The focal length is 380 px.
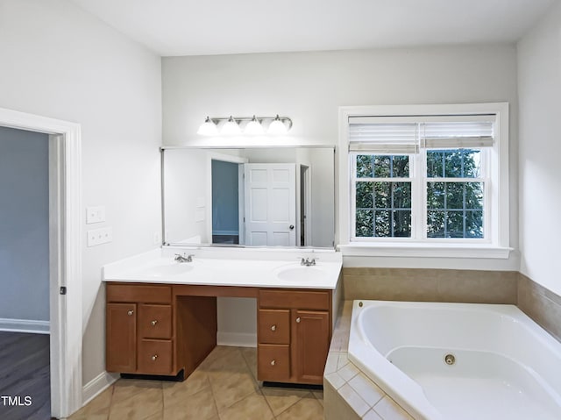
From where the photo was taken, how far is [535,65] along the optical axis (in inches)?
107

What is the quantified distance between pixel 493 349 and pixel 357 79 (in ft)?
7.69

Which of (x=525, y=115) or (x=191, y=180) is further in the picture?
(x=191, y=180)

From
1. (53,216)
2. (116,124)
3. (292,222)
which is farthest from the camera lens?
(292,222)

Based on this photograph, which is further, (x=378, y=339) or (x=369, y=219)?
(x=369, y=219)

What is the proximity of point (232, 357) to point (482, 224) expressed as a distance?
2.39 metres

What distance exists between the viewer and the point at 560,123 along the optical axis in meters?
2.36

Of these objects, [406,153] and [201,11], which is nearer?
[201,11]

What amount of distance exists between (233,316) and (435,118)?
2427 mm

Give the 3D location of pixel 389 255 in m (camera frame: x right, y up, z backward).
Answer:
(0.91, -0.38, -3.19)

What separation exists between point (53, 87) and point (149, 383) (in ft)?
6.73

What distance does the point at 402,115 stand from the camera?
317cm

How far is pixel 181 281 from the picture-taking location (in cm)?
263

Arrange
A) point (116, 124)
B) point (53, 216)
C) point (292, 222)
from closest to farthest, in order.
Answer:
1. point (53, 216)
2. point (116, 124)
3. point (292, 222)

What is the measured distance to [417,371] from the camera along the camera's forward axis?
281 centimetres

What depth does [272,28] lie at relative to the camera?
2783 mm

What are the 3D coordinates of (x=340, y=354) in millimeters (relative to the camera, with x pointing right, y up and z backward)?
(353, -851, -2256)

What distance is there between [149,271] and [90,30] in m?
1.74

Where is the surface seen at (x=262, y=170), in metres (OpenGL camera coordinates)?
(-0.15, 0.34, -3.30)

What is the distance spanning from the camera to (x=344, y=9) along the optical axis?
246 centimetres

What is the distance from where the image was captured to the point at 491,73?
10.0ft

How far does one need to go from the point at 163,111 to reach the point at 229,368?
2.26 metres

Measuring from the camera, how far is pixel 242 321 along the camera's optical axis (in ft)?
11.2
